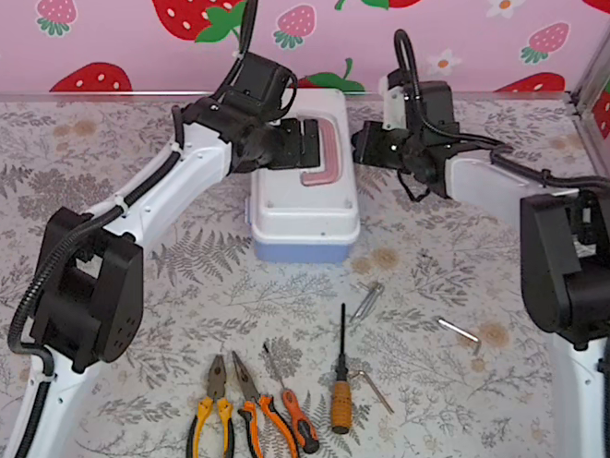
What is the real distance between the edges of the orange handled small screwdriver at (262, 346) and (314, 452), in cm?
15.2
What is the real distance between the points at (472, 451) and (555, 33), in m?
0.729
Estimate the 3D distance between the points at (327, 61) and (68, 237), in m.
0.733
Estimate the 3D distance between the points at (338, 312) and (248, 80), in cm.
38.3
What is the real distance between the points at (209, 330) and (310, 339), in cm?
14.2
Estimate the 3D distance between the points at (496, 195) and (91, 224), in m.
0.426
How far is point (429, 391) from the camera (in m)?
0.897
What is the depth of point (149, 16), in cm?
114.5
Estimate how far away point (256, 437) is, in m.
0.848
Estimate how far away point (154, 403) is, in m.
0.890
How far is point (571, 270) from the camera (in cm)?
61.0
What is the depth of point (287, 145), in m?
0.900
